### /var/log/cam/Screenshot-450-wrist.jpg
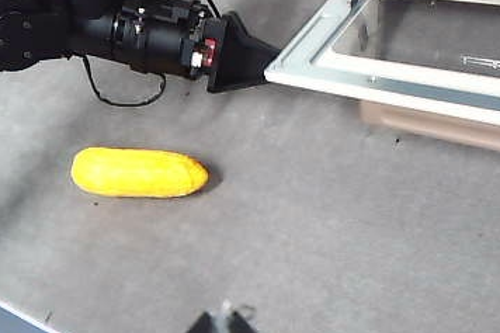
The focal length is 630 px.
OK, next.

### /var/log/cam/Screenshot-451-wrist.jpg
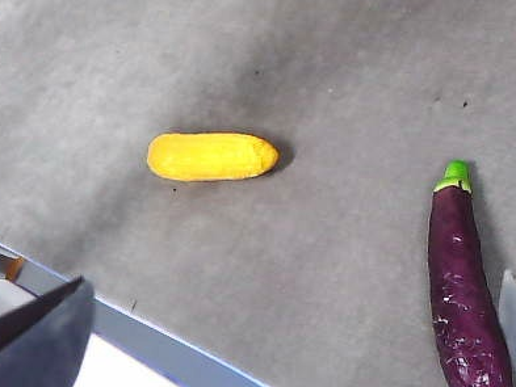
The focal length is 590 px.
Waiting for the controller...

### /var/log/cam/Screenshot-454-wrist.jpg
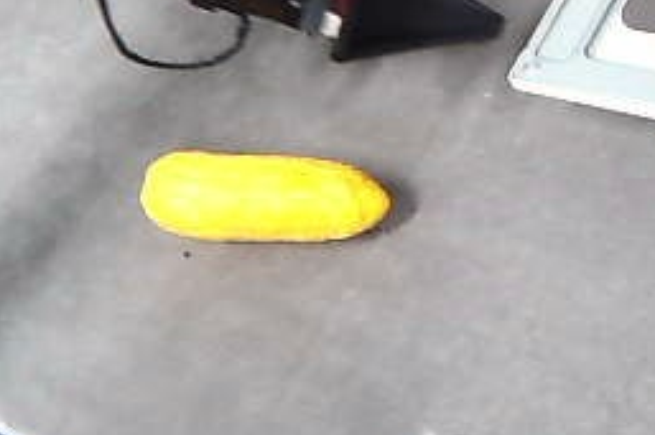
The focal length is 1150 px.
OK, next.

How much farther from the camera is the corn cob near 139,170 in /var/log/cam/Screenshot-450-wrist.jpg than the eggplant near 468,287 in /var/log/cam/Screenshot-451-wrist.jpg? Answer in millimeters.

176

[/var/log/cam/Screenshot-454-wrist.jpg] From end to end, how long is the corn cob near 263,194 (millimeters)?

129

